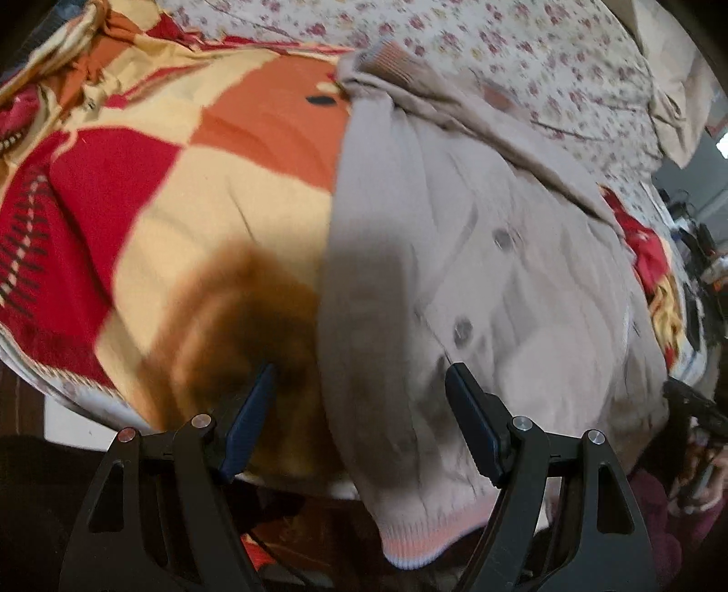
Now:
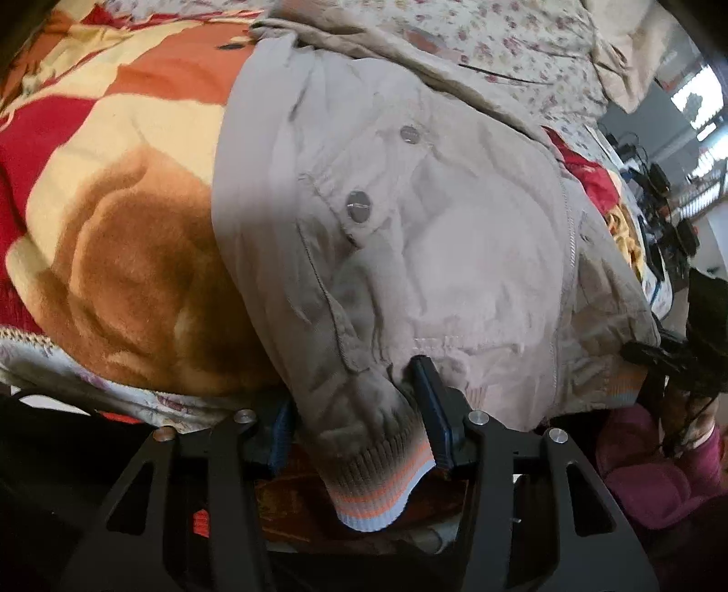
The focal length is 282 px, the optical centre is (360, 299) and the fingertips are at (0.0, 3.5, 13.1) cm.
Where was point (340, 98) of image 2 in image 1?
[443, 197]
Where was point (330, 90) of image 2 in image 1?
[432, 185]
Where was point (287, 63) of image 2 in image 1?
[389, 144]
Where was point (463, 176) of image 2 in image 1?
[544, 287]
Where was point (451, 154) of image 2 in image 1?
[536, 262]
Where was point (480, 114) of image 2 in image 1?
[560, 206]
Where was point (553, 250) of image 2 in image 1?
[607, 360]
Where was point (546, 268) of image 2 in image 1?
[599, 377]
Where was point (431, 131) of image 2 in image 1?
[521, 237]
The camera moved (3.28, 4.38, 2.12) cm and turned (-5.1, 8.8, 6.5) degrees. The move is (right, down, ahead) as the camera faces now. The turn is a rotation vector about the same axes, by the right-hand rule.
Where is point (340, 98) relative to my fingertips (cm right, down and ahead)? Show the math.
Match in image 1: (443, 197)
Lens distortion: too large to triangulate
Depth by eye ~ 14.5 cm
Right of the camera ~ -1.3 cm
Down from the camera ~ -12.8 cm
From the fingertips = (right, down, depth) - fingertips = (-1.3, -12.8, 14.5) - (0.0, 3.5, 13.1) = (-1.3, -16.3, 1.4) cm
Between the fingers? no
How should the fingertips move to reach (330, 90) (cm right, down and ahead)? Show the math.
Match in image 1: (432, 185)
Lens distortion: too large to triangulate
Depth by eye ~ 14.6 cm
Right of the camera ~ -2.0 cm
Down from the camera ~ -13.6 cm
From the fingertips = (right, down, depth) - fingertips = (-2.0, -13.6, 14.6) - (0.0, 3.5, 13.1) = (-2.0, -17.1, 1.5) cm
Between the fingers? no
